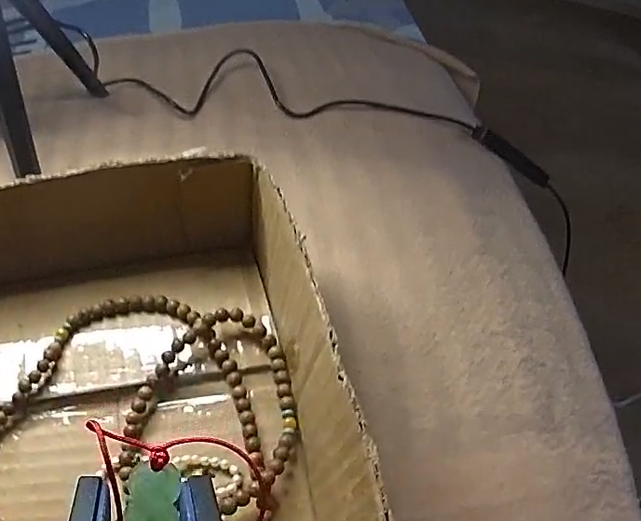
Question: In terms of depth, which comes first from the camera: the spot at pixel (65, 458) or the spot at pixel (234, 104)?
Answer: The spot at pixel (65, 458)

Question: Need the farther of the spot at pixel (167, 308) and the spot at pixel (78, 415) from the camera.
Answer: The spot at pixel (167, 308)

Question: From the camera, how far is the spot at pixel (329, 45)? Round it.
Answer: 49 cm

Question: what depth is the spot at pixel (317, 313) at
Round it.
Answer: 21 cm

Question: need distance the spot at pixel (65, 458) to the spot at pixel (167, 308)
Round it.
Answer: 9 cm

Question: Give the depth of the spot at pixel (201, 421) relative to the camera. Round it.
Answer: 24 cm

